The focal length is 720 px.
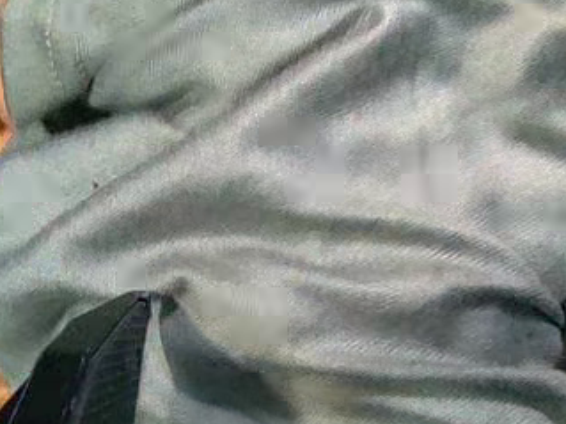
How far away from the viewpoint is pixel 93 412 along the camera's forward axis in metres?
0.083

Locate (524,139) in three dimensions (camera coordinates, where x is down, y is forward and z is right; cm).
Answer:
(-1.2, 12.0, 4.1)

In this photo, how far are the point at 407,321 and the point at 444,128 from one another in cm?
3.5

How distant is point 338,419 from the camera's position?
0.361 feet

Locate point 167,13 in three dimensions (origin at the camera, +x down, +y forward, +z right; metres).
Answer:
(-0.035, 0.126, -0.021)

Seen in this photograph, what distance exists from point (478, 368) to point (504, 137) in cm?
4.0

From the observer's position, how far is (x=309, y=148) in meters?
0.116

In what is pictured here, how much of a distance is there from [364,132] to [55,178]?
5.4cm

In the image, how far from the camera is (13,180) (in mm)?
126

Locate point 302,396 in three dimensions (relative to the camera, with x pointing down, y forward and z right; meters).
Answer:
(0.029, 0.110, 0.003)

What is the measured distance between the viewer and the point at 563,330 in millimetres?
110

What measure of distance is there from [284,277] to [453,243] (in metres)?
0.027

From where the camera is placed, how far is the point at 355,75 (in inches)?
4.57

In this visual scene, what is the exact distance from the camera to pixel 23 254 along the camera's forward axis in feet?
0.393

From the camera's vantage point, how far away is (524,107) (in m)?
0.121

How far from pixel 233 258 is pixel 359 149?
0.027 m

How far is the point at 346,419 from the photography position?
11.0 centimetres
